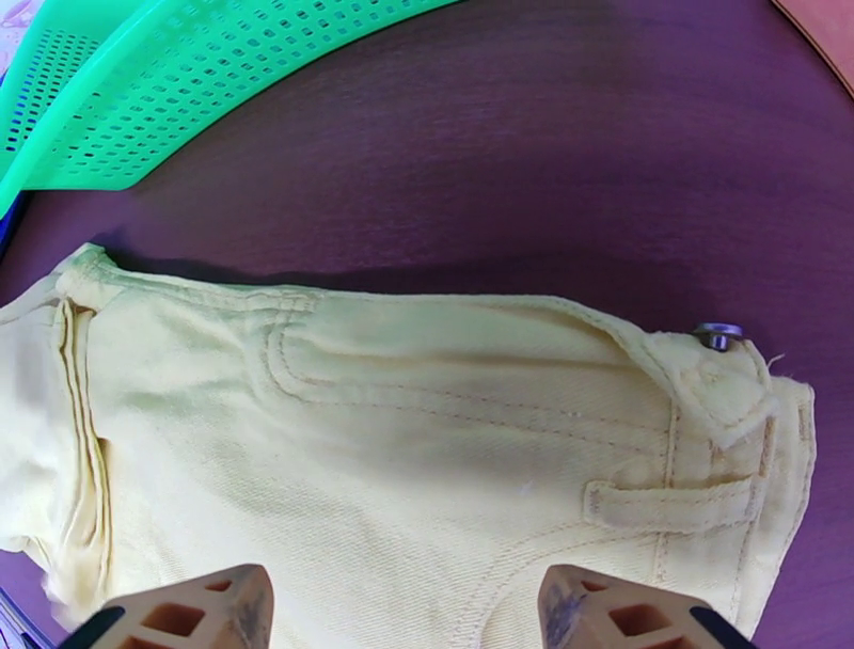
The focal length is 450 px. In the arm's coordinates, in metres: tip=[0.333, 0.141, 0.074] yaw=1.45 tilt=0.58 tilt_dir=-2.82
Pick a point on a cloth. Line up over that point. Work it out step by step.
Cloth: at (413, 452)
Where the gripper would land: (468, 515)
Gap right in the picture: about -0.018 m
Gap up in the picture: about 0.020 m
Picture right, in the arm's axes = (cos(yaw), sin(yaw)) = (cos(1.45), sin(1.45)) = (0.121, 0.993)
Picture up, in the arm's axes = (-sin(yaw), cos(yaw)) = (-0.993, 0.121)
Move = gap right * picture right + gap up * picture up = -0.018 * (0.121, 0.993) + 0.020 * (-0.993, 0.121) = (-0.022, -0.015) m
Target = tip + move = (0.333, 0.141) + (-0.022, -0.015) = (0.311, 0.126) m
Length of the move = sqrt((-0.022)^2 + (-0.015)^2) = 0.027 m
Lined up before moving (within 0.02 m)? 0.027 >= 0.02, so no
